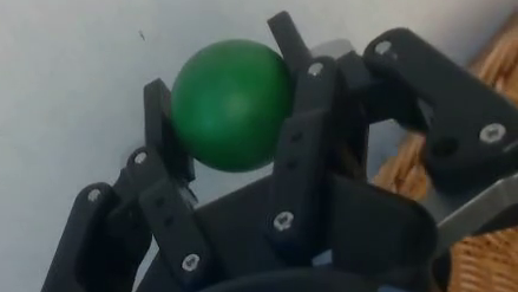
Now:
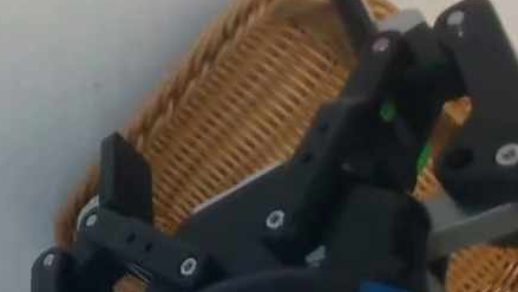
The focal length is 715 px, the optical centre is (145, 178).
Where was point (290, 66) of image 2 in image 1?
out of view
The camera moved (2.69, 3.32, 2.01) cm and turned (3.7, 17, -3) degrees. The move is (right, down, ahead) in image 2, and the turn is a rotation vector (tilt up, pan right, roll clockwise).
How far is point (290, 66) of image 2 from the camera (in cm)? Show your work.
In image 1: out of view, so can't triangulate
Estimated depth ≈ 37.1 cm
